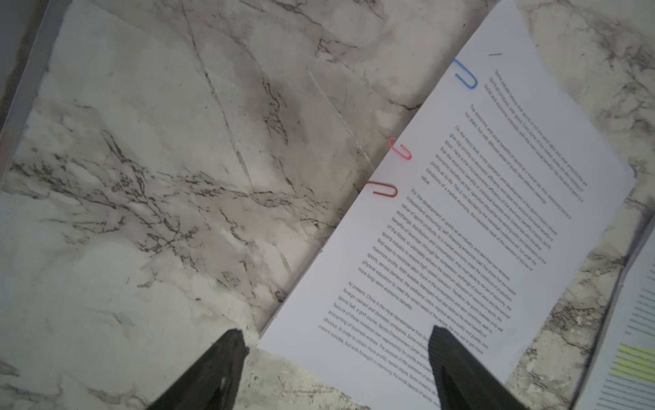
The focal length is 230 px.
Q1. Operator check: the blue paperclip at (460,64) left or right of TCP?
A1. Right, judging by the image.

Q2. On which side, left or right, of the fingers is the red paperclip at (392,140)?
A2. For the red paperclip at (392,140), it's right.

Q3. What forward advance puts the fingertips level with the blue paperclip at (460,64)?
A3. Around 0.144 m to go.

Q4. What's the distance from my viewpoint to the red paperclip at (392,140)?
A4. Approximately 0.177 m.

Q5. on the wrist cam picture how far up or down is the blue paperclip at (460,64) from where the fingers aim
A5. Moving 0.101 m up aligns it.

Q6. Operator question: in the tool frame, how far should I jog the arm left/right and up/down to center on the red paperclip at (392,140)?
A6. It's 0.048 m right and 0.052 m up in the gripper's frame.

